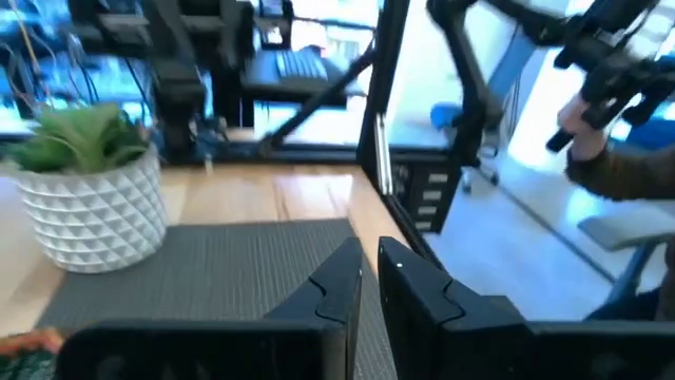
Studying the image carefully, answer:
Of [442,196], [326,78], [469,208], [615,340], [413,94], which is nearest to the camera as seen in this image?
[615,340]

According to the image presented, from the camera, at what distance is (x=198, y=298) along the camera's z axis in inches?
15.35

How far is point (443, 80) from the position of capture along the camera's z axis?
3.29 metres

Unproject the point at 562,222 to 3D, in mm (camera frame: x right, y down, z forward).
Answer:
(1745, 221, 2657)

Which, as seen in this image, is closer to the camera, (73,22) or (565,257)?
(73,22)

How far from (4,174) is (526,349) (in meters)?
0.77

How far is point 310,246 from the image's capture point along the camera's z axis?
0.50 metres

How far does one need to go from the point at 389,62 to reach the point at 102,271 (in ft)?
1.89

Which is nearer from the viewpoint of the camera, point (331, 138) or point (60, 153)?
point (60, 153)

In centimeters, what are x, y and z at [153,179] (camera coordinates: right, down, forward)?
(-22.2, -1.7, 40.4)

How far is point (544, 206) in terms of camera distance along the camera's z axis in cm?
285.3

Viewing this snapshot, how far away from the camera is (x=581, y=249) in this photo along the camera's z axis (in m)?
2.36

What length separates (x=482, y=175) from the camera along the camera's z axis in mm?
3222

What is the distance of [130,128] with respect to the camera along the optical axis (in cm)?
37.9

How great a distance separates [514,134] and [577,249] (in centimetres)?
152.3

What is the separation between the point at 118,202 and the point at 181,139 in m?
0.28

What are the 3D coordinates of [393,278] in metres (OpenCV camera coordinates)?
(0.014, 0.022, 0.089)

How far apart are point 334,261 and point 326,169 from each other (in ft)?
2.16

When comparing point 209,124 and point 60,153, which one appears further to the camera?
point 209,124

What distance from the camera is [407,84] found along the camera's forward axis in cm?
325.5

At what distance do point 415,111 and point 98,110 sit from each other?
3277 mm

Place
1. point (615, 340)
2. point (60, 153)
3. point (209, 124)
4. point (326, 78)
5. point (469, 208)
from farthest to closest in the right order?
point (469, 208) → point (326, 78) → point (209, 124) → point (60, 153) → point (615, 340)

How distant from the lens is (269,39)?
37.4 cm
